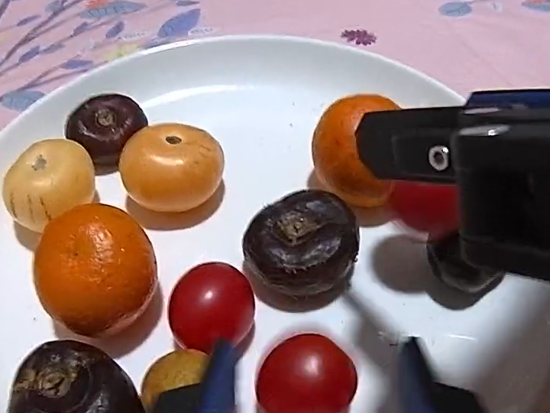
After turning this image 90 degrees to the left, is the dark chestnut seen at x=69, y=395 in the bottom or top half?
bottom
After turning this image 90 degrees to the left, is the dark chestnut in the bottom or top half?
bottom
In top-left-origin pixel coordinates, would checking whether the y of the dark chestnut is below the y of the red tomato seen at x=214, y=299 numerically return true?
no
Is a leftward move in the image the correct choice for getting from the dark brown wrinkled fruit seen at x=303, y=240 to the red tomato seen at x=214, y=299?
yes
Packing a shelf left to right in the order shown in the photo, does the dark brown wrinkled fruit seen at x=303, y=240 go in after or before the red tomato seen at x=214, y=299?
after
